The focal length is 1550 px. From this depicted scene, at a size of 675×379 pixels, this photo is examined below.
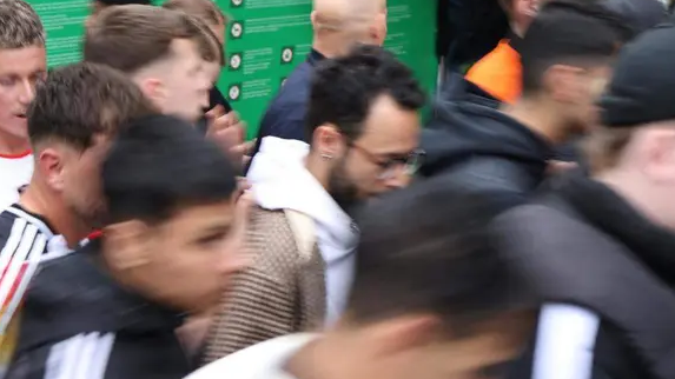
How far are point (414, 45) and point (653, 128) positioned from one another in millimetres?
8936

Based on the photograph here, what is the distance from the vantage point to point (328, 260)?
380 cm

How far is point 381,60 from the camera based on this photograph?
423cm

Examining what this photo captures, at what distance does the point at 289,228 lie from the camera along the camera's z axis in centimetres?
375

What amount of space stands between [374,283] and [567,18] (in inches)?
90.5

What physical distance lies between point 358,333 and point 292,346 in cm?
11

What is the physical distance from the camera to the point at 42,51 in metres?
4.63

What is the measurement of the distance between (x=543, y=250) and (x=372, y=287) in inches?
20.2

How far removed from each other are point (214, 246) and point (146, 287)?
0.14 meters

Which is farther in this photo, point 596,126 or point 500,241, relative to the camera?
point 596,126

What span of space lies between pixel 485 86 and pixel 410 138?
3.85 ft

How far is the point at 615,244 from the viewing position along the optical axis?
2572 millimetres

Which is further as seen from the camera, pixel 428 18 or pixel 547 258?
pixel 428 18

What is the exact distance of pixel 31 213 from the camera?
3.29 metres

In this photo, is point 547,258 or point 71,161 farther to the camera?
point 71,161

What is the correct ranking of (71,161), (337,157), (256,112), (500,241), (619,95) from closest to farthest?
(500,241), (619,95), (71,161), (337,157), (256,112)

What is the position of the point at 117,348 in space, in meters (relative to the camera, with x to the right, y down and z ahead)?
(-0.38, 0.27, 2.69)

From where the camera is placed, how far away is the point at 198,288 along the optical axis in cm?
275

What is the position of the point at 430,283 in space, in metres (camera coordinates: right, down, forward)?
(0.13, 0.13, 2.09)

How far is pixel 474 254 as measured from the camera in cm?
216

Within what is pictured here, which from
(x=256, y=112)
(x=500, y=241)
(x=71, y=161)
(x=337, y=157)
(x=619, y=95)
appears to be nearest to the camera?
(x=500, y=241)

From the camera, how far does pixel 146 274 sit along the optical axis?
107 inches

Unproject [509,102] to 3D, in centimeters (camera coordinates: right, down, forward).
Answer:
(53, -27, 478)
